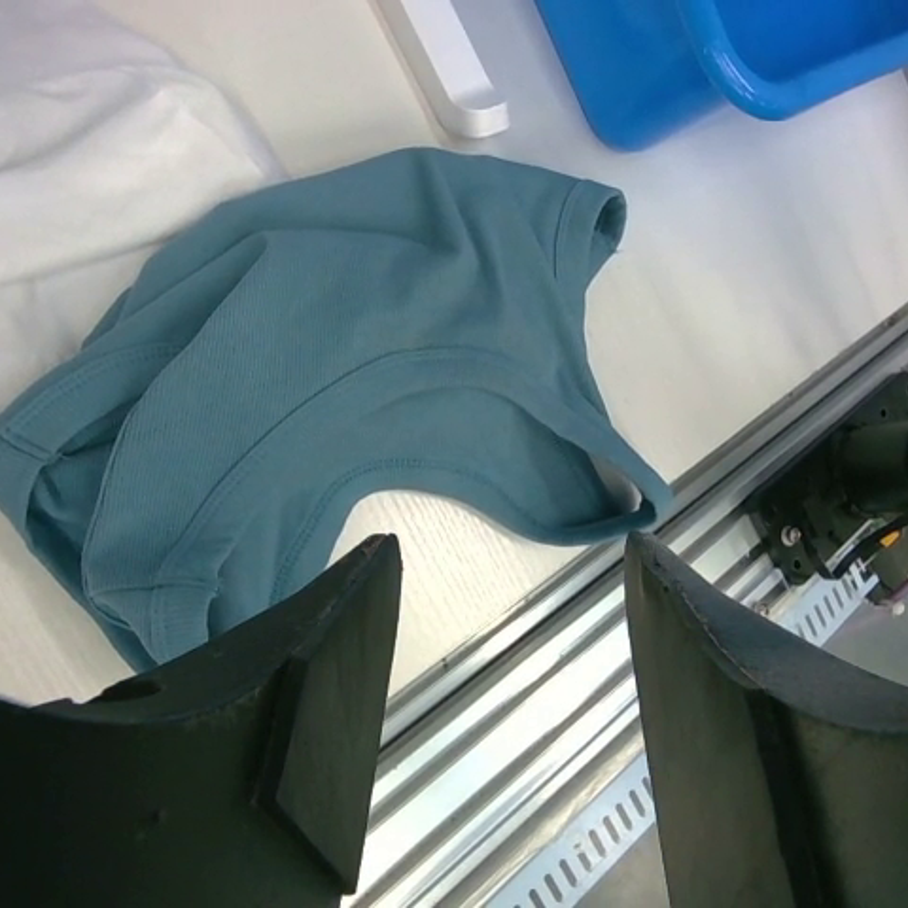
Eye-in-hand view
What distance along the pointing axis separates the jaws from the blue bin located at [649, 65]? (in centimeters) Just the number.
31.4
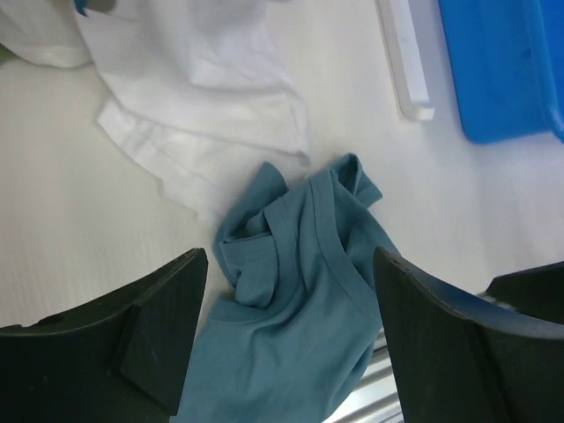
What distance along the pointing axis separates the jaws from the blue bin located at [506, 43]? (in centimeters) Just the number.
29.7
